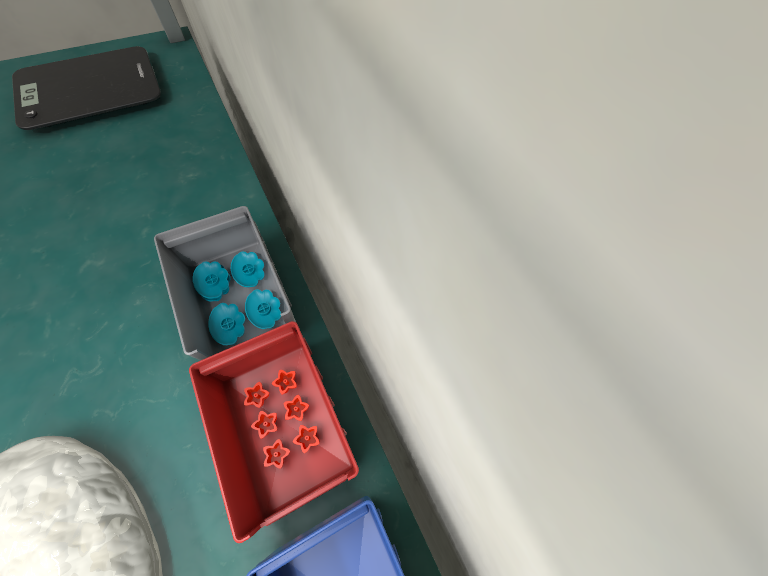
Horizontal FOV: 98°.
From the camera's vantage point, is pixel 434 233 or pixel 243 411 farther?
pixel 243 411

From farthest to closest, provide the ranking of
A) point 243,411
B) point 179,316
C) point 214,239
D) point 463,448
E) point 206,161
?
point 206,161, point 214,239, point 243,411, point 179,316, point 463,448

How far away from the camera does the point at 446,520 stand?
0.358 m

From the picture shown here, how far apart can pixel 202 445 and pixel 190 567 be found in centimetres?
10.5

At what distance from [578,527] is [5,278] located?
648mm

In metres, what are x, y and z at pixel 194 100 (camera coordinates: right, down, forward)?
(-0.344, -0.341, 0.605)

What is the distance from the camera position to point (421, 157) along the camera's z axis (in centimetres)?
10.3

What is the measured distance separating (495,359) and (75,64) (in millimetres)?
885

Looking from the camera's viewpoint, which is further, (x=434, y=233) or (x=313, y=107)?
(x=313, y=107)

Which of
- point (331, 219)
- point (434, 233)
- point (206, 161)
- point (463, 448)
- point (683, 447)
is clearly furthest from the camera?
point (206, 161)

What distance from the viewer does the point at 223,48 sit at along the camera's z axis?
1.684 feet

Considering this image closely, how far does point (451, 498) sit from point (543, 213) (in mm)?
289

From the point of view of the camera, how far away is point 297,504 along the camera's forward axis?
0.306 meters

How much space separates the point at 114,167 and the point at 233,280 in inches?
11.75

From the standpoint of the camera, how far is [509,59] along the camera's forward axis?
6.1cm

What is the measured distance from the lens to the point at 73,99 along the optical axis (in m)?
0.563

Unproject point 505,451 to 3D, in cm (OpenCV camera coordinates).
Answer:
(4.9, 6.6, 13.5)

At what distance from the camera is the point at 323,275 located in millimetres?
505

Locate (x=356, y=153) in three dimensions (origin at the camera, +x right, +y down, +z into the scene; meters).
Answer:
(-0.013, -0.063, 0.155)

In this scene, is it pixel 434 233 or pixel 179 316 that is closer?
pixel 434 233

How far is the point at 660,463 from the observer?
6.6cm

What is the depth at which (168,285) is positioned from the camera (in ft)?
1.181

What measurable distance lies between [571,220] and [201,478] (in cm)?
41.9
